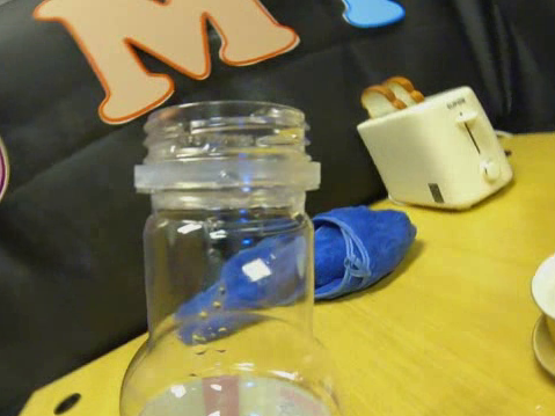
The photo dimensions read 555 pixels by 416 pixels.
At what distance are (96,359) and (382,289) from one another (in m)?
0.465

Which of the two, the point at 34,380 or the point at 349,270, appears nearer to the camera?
the point at 349,270

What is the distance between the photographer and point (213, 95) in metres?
0.515

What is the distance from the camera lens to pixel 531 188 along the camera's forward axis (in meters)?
0.404

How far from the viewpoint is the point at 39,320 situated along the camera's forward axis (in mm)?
465

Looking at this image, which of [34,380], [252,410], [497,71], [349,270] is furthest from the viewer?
[497,71]

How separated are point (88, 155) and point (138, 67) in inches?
6.35

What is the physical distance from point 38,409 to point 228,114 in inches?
23.25

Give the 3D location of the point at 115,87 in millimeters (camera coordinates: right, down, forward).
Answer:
(-220, -205, 469)

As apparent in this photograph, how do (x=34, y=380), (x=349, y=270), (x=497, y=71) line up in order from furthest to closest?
(x=497, y=71)
(x=34, y=380)
(x=349, y=270)

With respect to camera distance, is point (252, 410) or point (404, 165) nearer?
point (252, 410)

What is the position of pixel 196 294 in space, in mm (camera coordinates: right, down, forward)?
(-18, 22, 80)

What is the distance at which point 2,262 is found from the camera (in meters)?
0.439

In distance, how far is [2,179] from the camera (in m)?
0.424

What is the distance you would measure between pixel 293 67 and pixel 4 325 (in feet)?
2.125

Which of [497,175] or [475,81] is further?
[475,81]

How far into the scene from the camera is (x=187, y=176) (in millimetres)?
79

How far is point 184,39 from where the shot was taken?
49.1 centimetres

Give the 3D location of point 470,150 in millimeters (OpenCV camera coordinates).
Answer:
(228, -87, 396)

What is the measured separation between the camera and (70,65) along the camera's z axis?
0.446 m

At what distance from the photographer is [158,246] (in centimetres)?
8.2

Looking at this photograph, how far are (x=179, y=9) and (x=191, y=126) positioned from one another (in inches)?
21.11

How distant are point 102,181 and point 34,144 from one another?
12.4 cm
